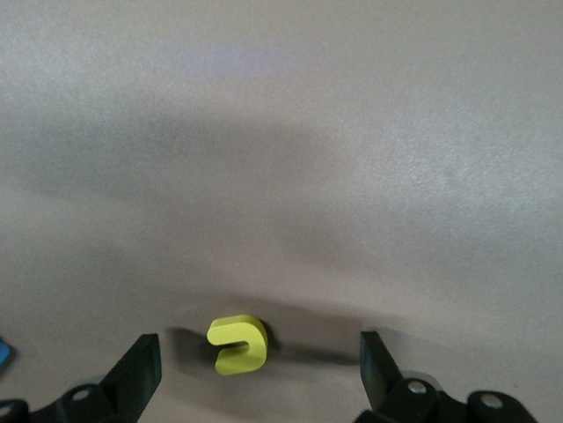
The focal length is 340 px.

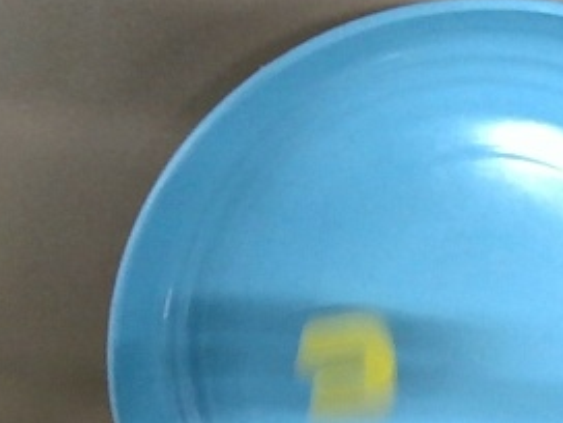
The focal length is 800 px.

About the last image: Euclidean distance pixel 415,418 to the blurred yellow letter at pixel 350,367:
27mm.
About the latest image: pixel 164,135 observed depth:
227mm.
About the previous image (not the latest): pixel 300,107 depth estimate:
136mm.
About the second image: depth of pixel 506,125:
206mm.
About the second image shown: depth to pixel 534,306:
216mm.
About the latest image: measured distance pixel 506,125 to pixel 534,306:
51mm.
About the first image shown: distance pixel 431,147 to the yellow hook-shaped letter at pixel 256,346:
110mm.
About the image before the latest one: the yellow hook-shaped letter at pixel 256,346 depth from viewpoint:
146mm.
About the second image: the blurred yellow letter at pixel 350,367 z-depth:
220mm.
